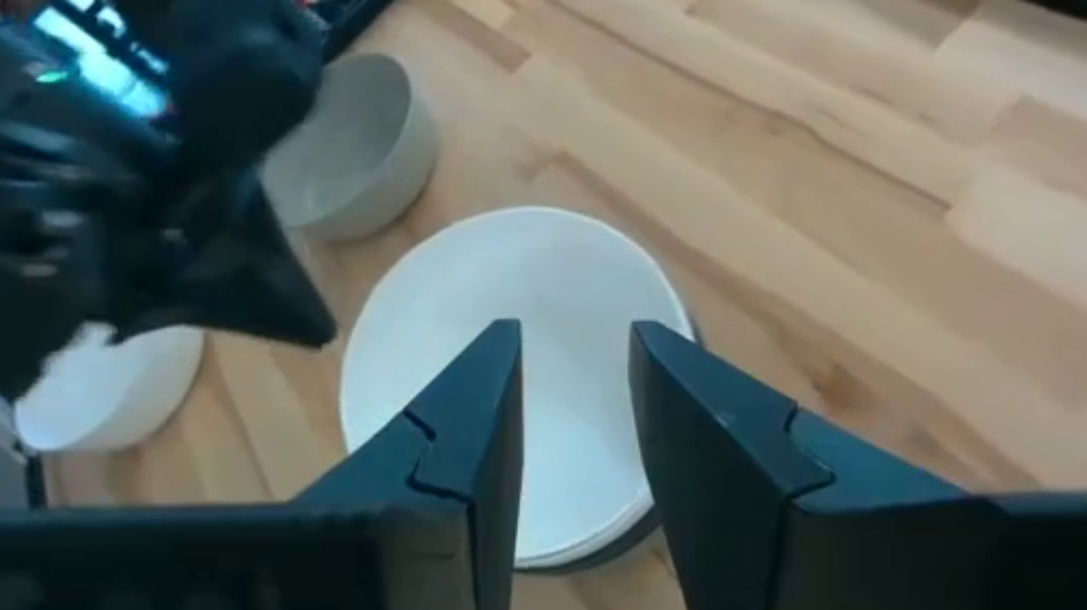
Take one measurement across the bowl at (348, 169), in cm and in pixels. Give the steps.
Actual span ≈ 14.7 cm
Edges: (302, 234), (409, 77)
Span in pixels = sqrt((409 - 302)^2 + (234 - 77)^2) = 190 px
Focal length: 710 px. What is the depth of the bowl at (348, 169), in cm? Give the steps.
Depth = focal length * actual span / span in pixels = 710 * 14.7 / 190 = 54.9 cm
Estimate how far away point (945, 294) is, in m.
0.344
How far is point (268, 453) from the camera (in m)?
0.494
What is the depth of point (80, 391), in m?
0.572
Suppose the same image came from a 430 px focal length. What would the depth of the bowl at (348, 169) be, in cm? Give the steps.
Depth = focal length * actual span / span in pixels = 430 * 14.7 / 190 = 33.3 cm
